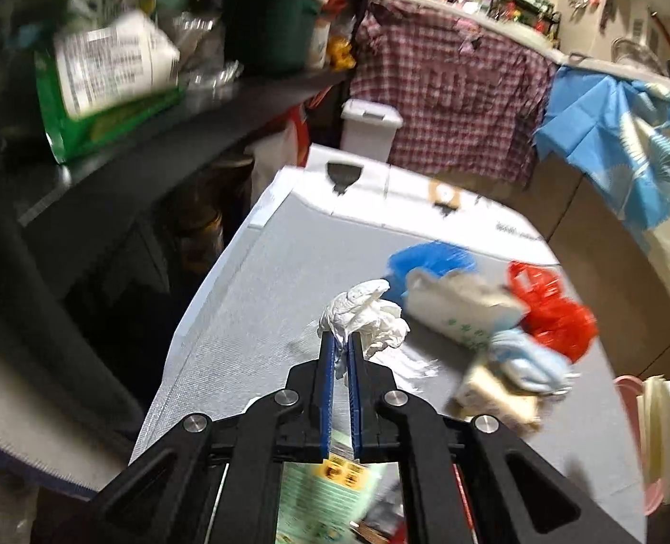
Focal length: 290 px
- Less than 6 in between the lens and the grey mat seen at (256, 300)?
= no
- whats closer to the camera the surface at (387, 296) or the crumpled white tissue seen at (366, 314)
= crumpled white tissue seen at (366, 314)
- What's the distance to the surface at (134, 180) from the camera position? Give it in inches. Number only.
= 4.7
